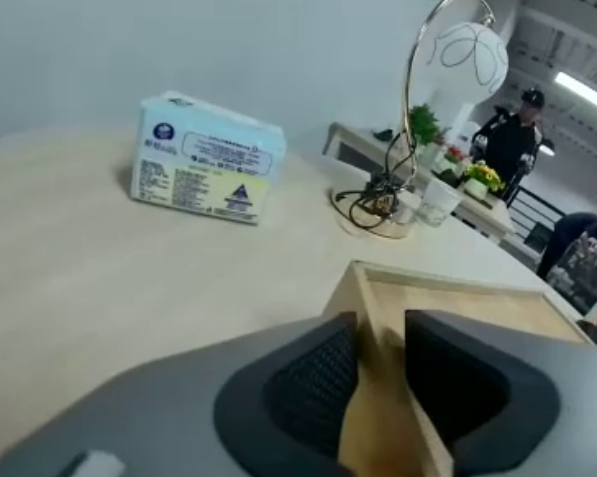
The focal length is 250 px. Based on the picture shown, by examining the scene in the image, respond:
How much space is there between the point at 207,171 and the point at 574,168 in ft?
18.162

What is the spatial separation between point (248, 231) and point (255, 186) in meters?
0.049

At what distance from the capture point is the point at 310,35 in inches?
29.94

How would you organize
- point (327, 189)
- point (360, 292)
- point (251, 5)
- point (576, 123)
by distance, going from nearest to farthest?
point (360, 292)
point (327, 189)
point (251, 5)
point (576, 123)

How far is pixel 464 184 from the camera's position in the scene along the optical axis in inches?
42.61

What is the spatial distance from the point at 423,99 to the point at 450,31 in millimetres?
1780

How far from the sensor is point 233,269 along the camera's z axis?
21.8cm

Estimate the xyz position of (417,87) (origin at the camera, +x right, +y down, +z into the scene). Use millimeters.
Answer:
(825, -1114, 1457)

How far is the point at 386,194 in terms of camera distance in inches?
14.11

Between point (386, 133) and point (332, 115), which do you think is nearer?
point (332, 115)

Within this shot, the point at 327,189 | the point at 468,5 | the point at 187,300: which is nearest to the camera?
the point at 187,300

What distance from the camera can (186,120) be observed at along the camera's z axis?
0.198 meters

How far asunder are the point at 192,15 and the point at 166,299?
0.746 metres

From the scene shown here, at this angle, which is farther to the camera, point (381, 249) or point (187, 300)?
point (381, 249)

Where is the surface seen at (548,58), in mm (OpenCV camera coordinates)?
(3167, -2369, 1619)

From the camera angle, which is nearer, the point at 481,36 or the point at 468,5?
the point at 481,36

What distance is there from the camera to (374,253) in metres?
0.310

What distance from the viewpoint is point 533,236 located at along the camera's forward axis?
332.4 centimetres

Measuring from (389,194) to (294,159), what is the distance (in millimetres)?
213

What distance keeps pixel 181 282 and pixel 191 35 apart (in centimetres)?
72.9

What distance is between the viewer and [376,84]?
45.16 inches

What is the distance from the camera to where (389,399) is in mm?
102

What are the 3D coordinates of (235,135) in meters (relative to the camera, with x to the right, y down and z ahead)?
(-0.059, -0.089, 0.213)
